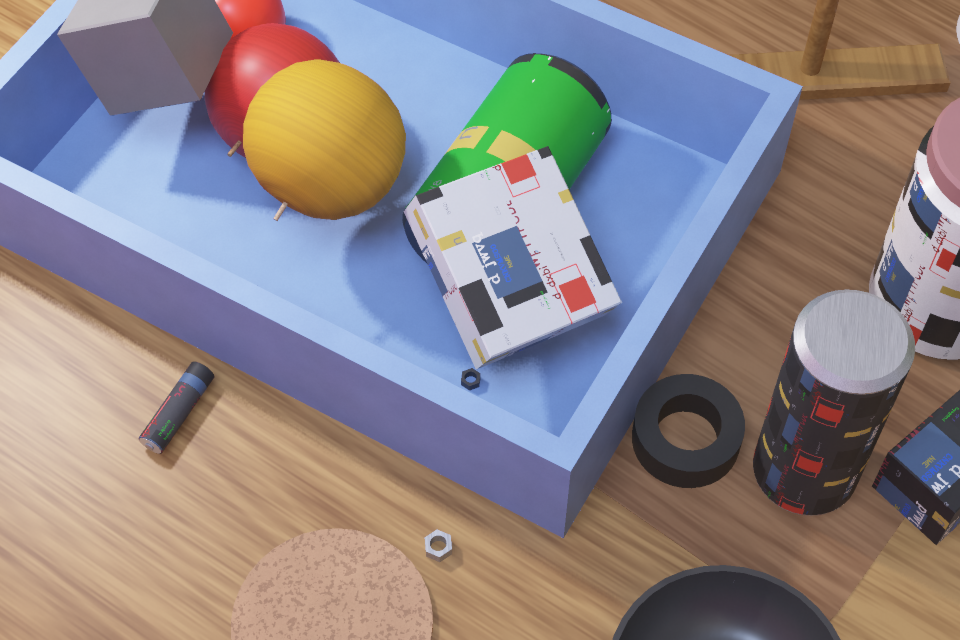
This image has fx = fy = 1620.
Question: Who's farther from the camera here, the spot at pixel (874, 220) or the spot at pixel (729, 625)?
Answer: The spot at pixel (874, 220).

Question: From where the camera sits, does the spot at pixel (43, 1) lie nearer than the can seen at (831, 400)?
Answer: No.

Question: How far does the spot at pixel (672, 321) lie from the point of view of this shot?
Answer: Around 811 mm.

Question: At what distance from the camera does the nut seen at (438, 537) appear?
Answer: Around 799 mm.

